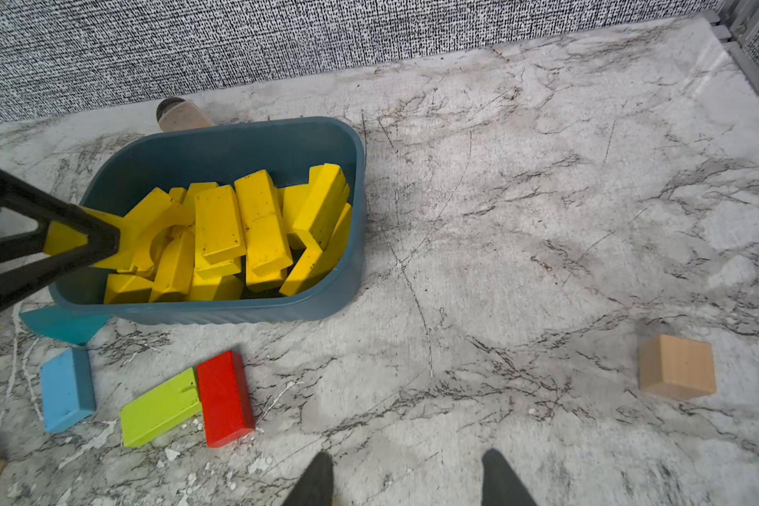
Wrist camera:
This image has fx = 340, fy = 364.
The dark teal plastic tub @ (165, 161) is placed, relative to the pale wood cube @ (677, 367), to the left in this shot.
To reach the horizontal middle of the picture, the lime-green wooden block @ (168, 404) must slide right.
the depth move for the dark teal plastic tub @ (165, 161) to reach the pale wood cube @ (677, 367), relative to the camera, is closer
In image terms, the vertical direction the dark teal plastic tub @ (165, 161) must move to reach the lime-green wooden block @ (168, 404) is down.
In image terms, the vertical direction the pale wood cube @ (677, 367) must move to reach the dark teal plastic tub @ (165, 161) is up.
